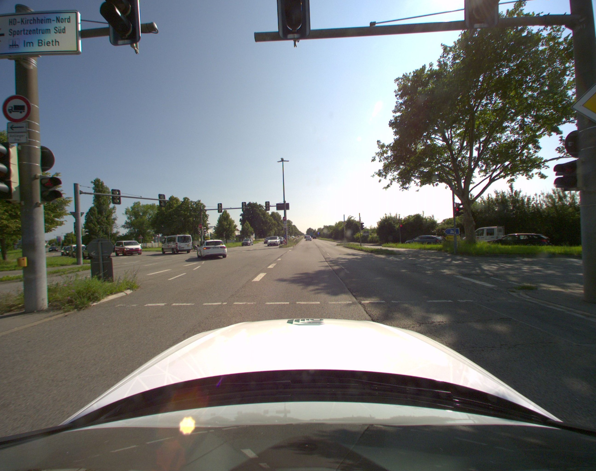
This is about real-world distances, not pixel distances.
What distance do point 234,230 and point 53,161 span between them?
67.0m

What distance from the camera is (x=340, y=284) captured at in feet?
22.0

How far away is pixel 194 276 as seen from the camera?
8961mm

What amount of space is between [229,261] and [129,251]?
22.0 m

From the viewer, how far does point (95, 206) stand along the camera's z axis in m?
77.4

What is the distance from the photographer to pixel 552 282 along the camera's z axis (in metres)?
6.28

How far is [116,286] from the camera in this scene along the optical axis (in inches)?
236

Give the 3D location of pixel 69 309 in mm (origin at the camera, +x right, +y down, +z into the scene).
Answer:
(-5065, 1616, 4847)

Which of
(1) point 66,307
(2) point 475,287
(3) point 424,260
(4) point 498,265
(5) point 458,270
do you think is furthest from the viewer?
(3) point 424,260

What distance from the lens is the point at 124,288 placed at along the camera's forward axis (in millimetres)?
6329

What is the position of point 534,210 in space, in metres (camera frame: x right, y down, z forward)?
(25.67, -2.59, 24.68)

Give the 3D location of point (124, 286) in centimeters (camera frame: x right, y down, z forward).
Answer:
(-506, 148, 635)

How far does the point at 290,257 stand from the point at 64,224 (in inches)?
839

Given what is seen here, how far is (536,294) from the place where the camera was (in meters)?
5.26

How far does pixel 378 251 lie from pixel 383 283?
34.0ft

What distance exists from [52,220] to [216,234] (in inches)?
2066

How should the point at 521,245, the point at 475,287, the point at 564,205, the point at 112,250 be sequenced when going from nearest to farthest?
1. the point at 475,287
2. the point at 112,250
3. the point at 521,245
4. the point at 564,205

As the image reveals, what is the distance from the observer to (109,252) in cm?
660

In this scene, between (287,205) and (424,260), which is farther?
(287,205)

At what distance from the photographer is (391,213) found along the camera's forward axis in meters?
42.3

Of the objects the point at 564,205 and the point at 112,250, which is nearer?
the point at 112,250

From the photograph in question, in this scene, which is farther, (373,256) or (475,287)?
(373,256)

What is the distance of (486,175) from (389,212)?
24.6 metres
